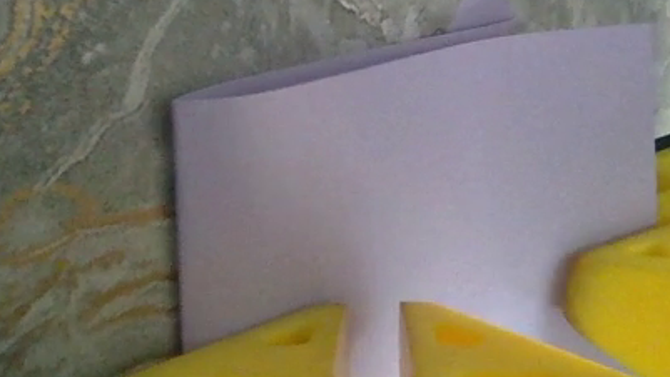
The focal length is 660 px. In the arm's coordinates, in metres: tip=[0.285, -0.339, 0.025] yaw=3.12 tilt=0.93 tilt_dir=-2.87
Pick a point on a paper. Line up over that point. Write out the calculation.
Paper: pixel (370, 182)
Where the gripper would land: (357, 333)
Gap right in the picture ≈ 0.005 m
Gap up in the picture ≈ 0.021 m
Picture right, in the arm's axes = (cos(yaw), sin(yaw)) = (cos(3.12), sin(3.12)) = (-1.000, 0.022)
Picture up, in the arm's axes = (-sin(yaw), cos(yaw)) = (-0.022, -1.000)
Move = gap right * picture right + gap up * picture up = 0.005 * (-1.000, 0.022) + 0.021 * (-0.022, -1.000) = (-0.005, -0.021) m
Goal = tip + move = (0.285, -0.339) + (-0.005, -0.021) = (0.280, -0.360) m
Length of the move = sqrt((-0.005)^2 + (-0.021)^2) = 0.022 m
Lined up before moving (within 0.02 m)? 0.022 >= 0.02, so no
